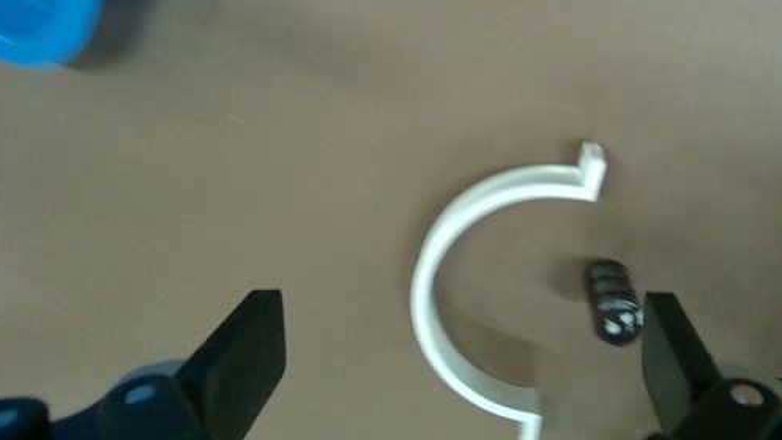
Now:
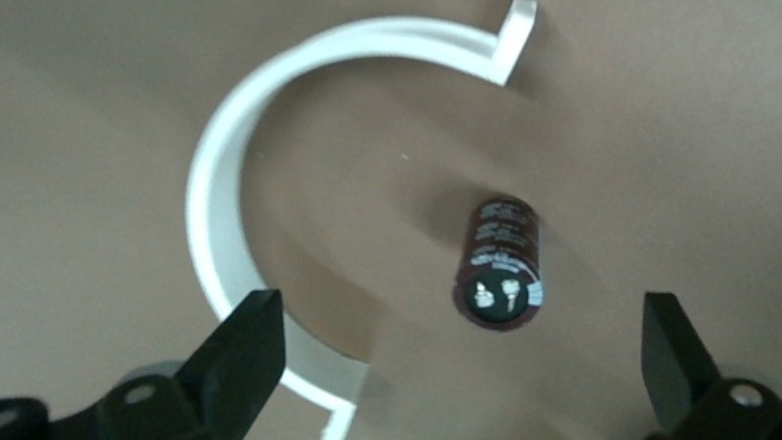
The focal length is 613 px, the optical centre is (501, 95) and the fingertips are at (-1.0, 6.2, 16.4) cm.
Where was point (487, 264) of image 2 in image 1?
[609, 307]
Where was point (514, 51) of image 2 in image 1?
[596, 181]
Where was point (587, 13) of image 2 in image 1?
[630, 142]
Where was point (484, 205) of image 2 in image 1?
[591, 268]
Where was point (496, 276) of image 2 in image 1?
[614, 312]
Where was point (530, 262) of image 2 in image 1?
[634, 299]
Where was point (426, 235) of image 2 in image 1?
[557, 296]
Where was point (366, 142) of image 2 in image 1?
[509, 249]
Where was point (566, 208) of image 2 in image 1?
[643, 259]
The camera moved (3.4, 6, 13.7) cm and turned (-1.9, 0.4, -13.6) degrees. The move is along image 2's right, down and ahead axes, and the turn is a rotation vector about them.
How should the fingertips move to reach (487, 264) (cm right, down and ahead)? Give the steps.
In image 1: (609, 307)
Lens distortion: small
Corrected for the turn = (609, 307) rotated by (1.9, -0.4, 13.6) degrees = (554, 303)
Disparity in x = 554 - 487 = 67 px
Pixels from centre = 554 - 501 = 53 px
Depth = (focal length · move right - pixels from centre · move ahead) / disparity = (613 · 3.4 - 53 · 13.7) / 67 = (2084.2 - 726.1) / 67 = 1358.1 / 67 = 20.3 cm
Right of the camera = (x - centre x) · depth / focal length = (487 - 501) · 20.3 / 613 = -0.5 cm
Down from the camera = (y - centre y) · depth / focal length = (264 - 95) · 20.3 / 613 = 5.6 cm
Offset = (right, down, depth) - fingertips = (-0.5, 5.6, 20.3) - (-1.0, 6.2, 16.4) = (0.5, -0.6, 3.9) cm
Is that point where the fingertips would close? no
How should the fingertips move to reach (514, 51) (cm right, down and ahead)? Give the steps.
In image 1: (596, 181)
Lens distortion: small
Corrected for the turn = (596, 181) rotated by (1.9, -0.4, 13.6) degrees = (571, 180)
Disparity in y = 180 - 51 = 129 px
Pixels from centre = 180 - 95 = 85 px
Depth = (focal length · move down - pixels from centre · move ahead) / disparity = (613 · 6 - 85 · 13.7) / 129 = (3678 - 1164.5) / 129 = 2513.5 / 129 = 19.5 cm
Right of the camera = (x - centre x) · depth / focal length = (514 - 501) · 19.5 / 613 = 0.4 cm
Down from the camera = (y - centre y) · depth / focal length = (51 - 95) · 19.5 / 613 = -1.4 cm
Offset = (right, down, depth) - fingertips = (0.4, -1.4, 19.5) - (-1.0, 6.2, 16.4) = (1.4, -7.6, 3.1) cm
Is that point where the fingertips would close? no
